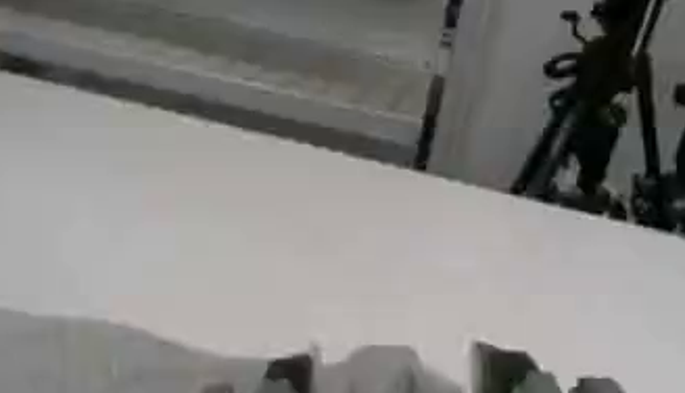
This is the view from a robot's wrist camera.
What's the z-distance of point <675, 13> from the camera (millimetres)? Its depth is about 1331 millimetres.
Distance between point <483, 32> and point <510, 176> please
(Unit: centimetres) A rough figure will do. Best guess: 32 centimetres.
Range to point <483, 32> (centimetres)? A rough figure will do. 133 centimetres or so.
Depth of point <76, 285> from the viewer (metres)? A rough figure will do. Roughly 0.38 metres.
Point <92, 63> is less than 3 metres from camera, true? yep
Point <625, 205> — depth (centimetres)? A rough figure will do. Depth: 109 centimetres.
